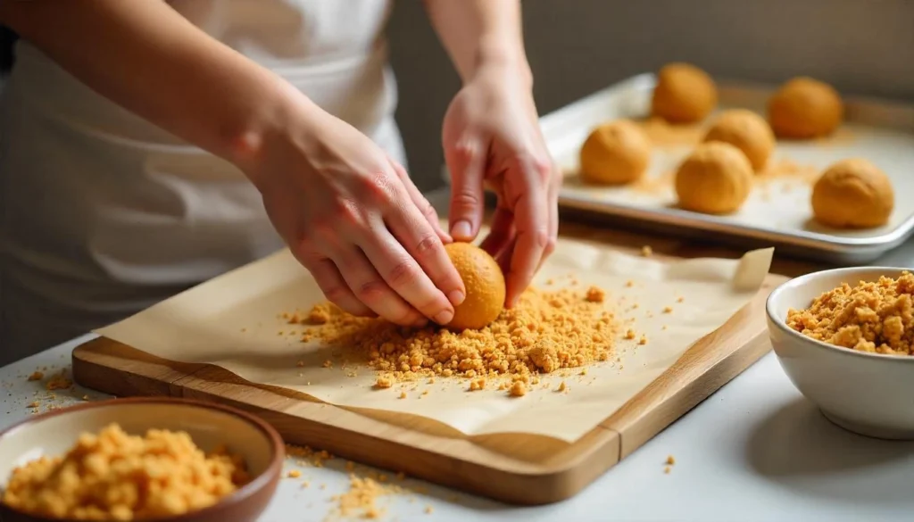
- Of the two, the spot at pixel [237, 378] and the spot at pixel [13, 345], which is closest to the camera?
[1] the spot at pixel [237, 378]
[2] the spot at pixel [13, 345]
- 1
- Measure how far the pile of orange crumbs at [479, 350] and the round dough ball at [477, 286] are from each other.
[1] 29 mm
[2] 41 mm
- 2
- At what distance from the camera does the pile of orange crumbs at [479, 350] appear?
[1] 938 mm
[2] 657 mm
- 1
- For this image, determine the depth of the round dough ball at [477, 286].
[1] 953 mm
[2] 1731 mm
- 1
